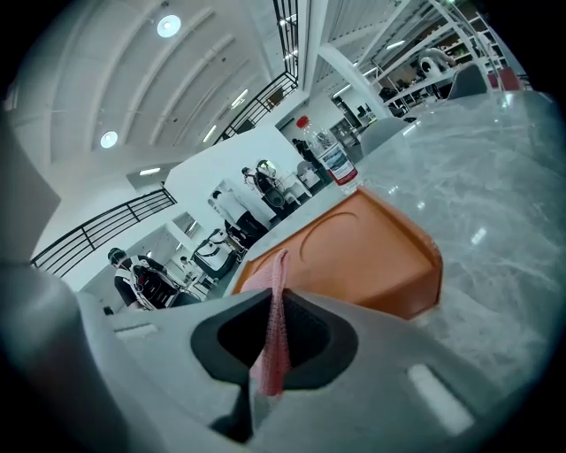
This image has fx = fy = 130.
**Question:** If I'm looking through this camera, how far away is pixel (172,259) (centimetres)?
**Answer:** 378.5 centimetres

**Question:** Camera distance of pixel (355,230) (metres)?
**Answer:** 0.125 metres

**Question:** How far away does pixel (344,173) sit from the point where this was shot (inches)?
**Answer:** 11.6 inches

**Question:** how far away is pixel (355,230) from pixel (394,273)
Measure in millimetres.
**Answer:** 63 millimetres

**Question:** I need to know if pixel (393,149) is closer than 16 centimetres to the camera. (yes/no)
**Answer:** no

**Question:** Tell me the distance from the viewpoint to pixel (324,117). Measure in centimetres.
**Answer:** 394.9 centimetres

